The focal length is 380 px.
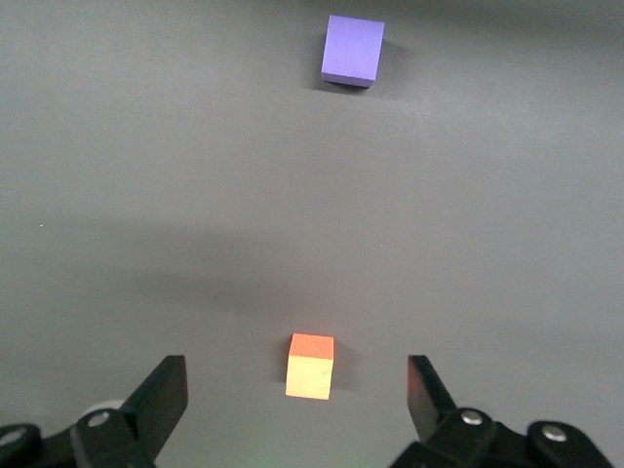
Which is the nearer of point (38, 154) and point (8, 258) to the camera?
point (38, 154)

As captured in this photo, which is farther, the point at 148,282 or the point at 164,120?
the point at 148,282

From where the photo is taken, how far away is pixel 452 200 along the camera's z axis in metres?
0.500

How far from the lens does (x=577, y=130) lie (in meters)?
0.473

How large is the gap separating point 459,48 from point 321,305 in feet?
1.247

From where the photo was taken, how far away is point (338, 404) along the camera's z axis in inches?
22.77

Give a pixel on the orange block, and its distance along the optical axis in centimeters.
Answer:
(311, 365), 50.1 centimeters

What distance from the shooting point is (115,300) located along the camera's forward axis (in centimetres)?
55.6

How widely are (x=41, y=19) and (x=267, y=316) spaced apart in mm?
484

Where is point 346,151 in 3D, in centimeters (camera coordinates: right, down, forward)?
(4.2, -10.9, 49.2)

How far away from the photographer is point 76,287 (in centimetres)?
55.4

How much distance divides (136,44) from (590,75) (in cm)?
56.6

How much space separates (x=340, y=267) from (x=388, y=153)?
0.167m

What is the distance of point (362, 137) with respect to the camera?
1.599 ft

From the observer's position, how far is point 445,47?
459mm

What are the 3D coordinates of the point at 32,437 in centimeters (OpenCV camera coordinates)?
(-7.5, 5.4, 10.0)

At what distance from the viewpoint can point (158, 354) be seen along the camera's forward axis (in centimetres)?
57.3
